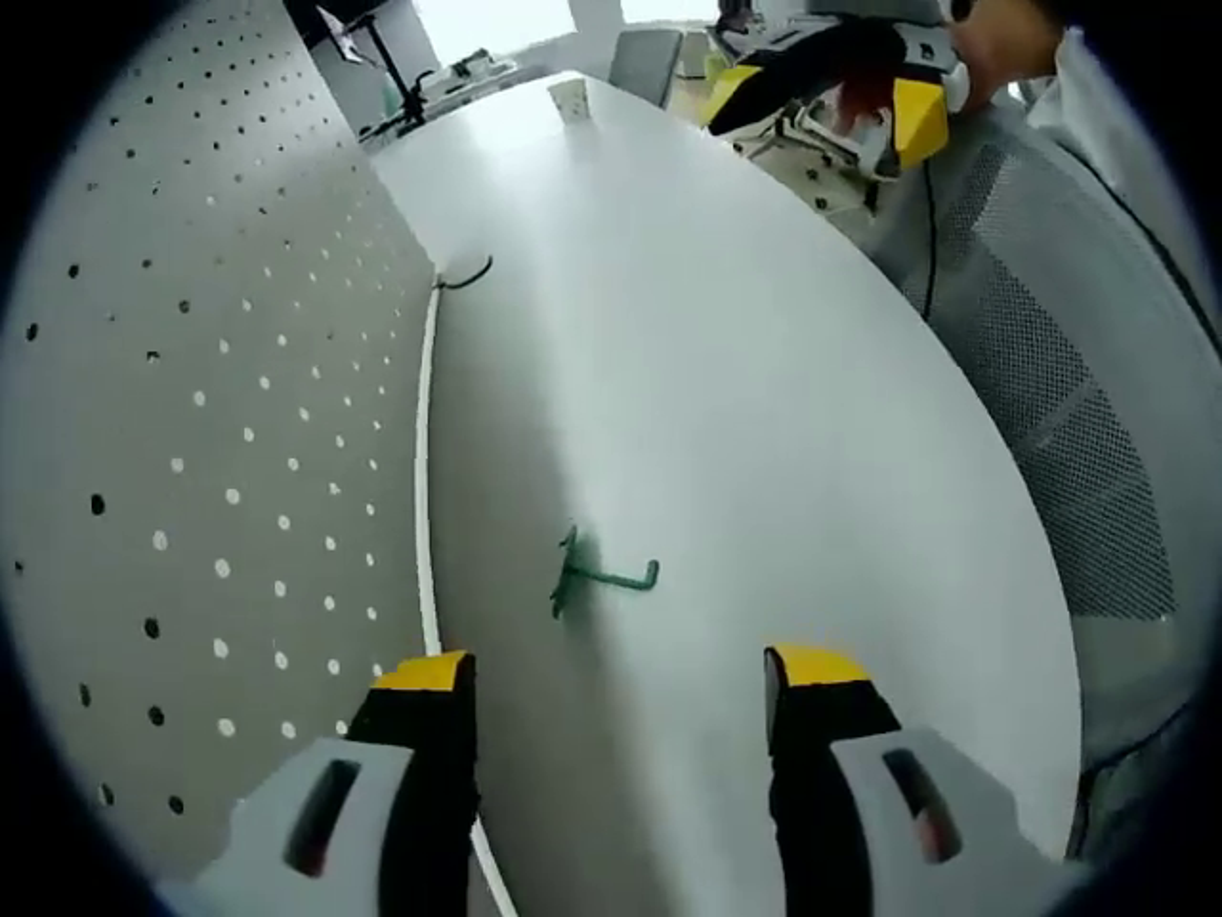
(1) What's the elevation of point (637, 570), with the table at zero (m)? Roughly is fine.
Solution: 0.00 m.
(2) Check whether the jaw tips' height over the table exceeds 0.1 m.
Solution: No.
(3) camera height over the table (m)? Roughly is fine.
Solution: 0.19 m.
